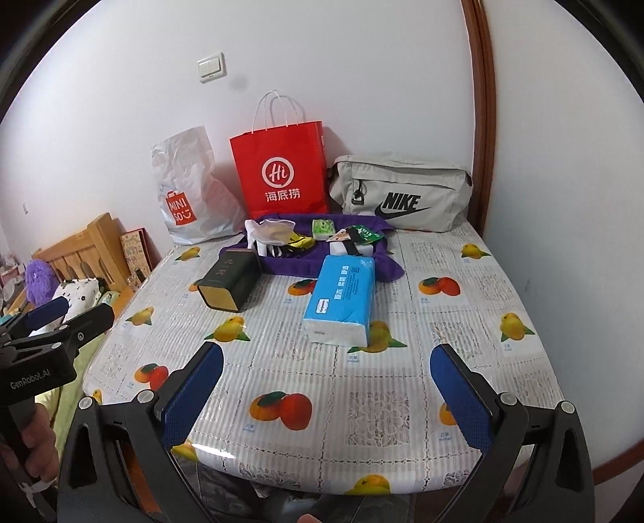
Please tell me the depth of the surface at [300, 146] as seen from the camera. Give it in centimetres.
55.6
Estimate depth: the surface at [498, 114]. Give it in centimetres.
48.2
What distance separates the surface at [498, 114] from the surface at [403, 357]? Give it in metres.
0.723
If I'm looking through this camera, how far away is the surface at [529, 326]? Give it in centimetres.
32.4
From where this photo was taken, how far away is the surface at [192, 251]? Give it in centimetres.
63.7
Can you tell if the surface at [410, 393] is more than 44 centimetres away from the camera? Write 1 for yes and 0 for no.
0
